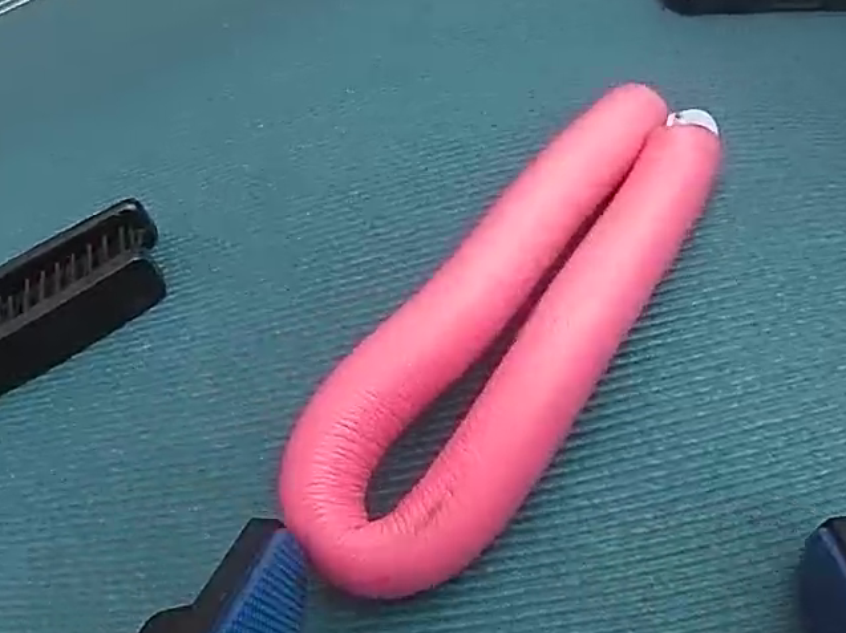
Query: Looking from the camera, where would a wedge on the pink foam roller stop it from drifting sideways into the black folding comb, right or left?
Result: left
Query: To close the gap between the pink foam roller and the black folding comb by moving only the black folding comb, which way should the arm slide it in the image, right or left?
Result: right
